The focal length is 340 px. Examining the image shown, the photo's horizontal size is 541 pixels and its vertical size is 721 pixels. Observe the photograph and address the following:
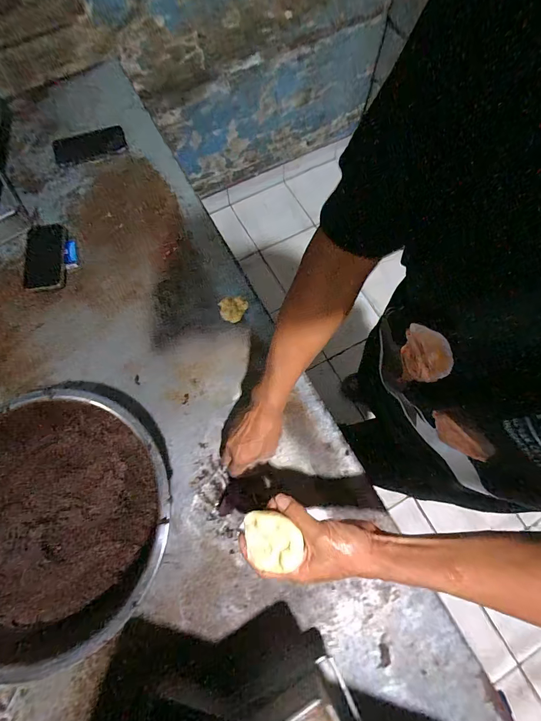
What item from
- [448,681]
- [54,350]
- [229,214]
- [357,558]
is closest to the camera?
[357,558]

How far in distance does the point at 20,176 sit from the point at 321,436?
0.863m

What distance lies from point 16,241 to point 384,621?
3.138 ft

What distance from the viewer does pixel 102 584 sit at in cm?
50.9

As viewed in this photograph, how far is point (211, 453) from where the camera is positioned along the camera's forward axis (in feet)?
1.967

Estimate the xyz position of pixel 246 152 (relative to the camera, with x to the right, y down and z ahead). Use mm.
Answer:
(-95, -828, 1353)

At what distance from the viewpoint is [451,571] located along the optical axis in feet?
1.100

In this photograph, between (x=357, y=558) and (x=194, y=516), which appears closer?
(x=357, y=558)

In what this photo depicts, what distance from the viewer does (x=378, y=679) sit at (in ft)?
1.644

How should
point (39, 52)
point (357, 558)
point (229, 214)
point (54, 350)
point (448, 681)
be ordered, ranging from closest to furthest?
point (357, 558), point (448, 681), point (54, 350), point (39, 52), point (229, 214)

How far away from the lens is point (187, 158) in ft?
4.248

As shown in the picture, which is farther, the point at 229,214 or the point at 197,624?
the point at 229,214

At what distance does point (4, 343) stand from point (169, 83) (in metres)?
0.926

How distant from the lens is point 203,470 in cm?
58.9

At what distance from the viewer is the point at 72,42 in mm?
791

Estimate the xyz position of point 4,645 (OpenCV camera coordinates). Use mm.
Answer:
(-341, 365, 437)

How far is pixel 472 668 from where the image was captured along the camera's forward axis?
20.13 inches

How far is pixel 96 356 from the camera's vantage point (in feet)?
2.150

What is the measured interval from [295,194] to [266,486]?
60.86 inches

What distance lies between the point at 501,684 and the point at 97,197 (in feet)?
5.797

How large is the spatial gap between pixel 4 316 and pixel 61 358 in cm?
14.1

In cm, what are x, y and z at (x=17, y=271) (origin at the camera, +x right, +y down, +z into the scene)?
(-50.1, -17.5, 67.4)

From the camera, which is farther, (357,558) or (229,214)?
(229,214)
